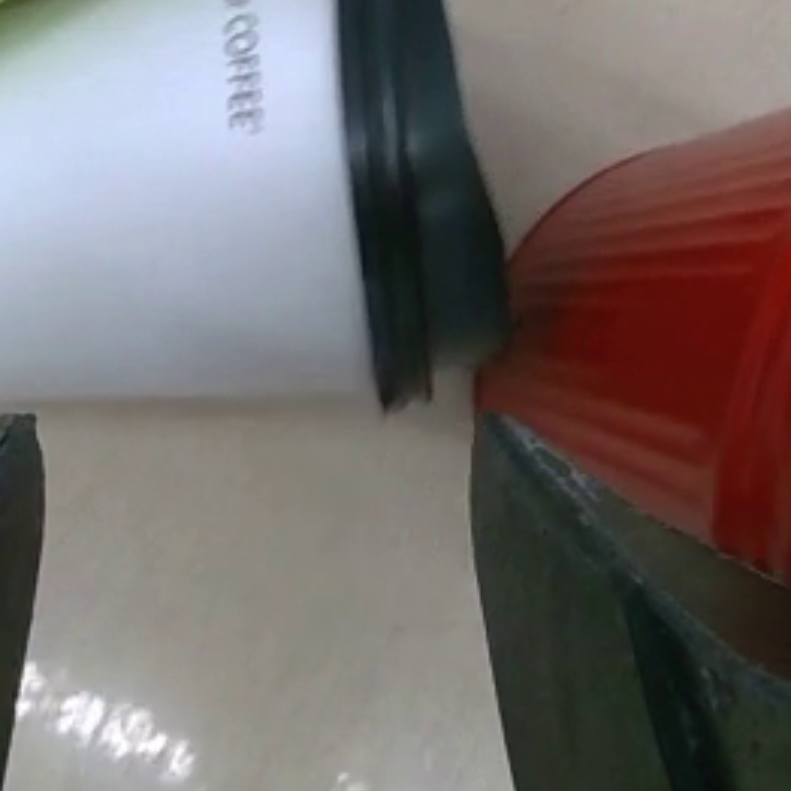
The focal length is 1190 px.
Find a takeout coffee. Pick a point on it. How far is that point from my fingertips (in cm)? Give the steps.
Where the fingertips would meet: at (254, 442), depth: about 14.9 cm
Takeout coffee: at (191, 176), depth: about 17.6 cm
Forward = object depth - fingertip depth = 17.6 - 14.9 = 2.7 cm
Right of the fingertips: about -0.9 cm
Down from the fingertips: about -3.6 cm
Distance = sqrt(forward^2 + right^2 + down^2) = sqrt(2.7^2 + (-0.9)^2 + (-3.6)^2) = 4.6 cm
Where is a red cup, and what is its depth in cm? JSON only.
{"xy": [707, 294], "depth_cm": 14.8}
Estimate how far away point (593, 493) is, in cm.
11.3
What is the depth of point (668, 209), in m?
0.182
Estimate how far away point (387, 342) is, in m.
0.177
